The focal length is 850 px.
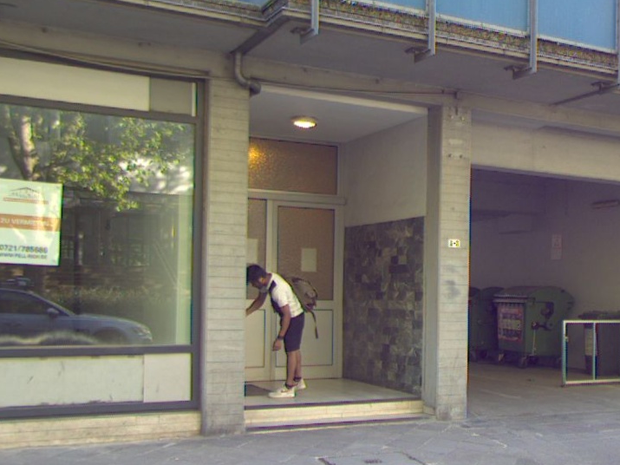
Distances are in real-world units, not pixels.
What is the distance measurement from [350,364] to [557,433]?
3591 mm

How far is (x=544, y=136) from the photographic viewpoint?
1060 centimetres

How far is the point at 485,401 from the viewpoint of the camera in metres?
9.97

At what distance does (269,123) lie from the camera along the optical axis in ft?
36.1

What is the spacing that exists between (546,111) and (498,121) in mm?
631

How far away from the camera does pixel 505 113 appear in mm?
10041

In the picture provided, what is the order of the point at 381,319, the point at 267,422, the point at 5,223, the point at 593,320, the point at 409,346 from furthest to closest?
the point at 593,320
the point at 381,319
the point at 409,346
the point at 267,422
the point at 5,223

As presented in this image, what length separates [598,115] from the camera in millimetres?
10251

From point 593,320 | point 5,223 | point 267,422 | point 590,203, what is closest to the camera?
point 5,223

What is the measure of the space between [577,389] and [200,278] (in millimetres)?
5436

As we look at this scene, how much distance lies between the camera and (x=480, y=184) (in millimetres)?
15653

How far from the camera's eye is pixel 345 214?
11.5 m

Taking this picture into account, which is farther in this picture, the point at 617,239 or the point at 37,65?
the point at 617,239

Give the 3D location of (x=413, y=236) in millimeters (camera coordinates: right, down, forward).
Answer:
(1202, 37, 9818)

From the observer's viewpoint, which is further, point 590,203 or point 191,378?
point 590,203

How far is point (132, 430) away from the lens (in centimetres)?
815

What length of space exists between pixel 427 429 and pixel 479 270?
1008 centimetres

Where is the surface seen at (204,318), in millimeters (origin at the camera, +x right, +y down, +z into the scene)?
(-982, 798, 8367)

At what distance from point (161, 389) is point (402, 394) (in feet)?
8.92

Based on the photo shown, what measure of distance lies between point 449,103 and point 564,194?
689 centimetres

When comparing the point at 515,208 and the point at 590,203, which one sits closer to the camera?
the point at 590,203

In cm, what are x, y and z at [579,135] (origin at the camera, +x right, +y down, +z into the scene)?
(353, -123, 1086)

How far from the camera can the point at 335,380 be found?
11.4 metres
